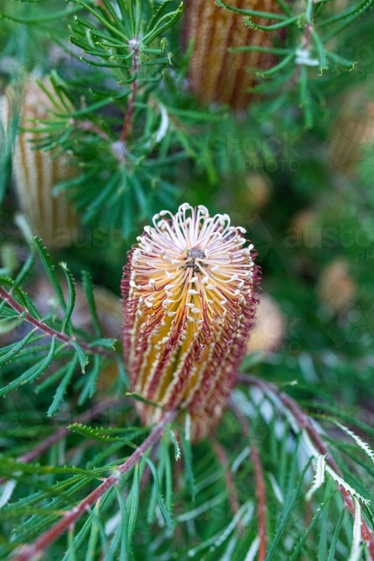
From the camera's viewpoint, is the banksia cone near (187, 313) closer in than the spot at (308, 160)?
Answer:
Yep.
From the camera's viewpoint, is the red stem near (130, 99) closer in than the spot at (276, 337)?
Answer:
Yep.
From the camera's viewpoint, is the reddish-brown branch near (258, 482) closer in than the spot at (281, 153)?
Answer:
Yep.
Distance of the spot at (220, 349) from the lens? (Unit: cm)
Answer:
Depth: 36.7 cm.
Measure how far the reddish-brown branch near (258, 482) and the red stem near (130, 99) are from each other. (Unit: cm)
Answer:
It comes to 23.2 cm.
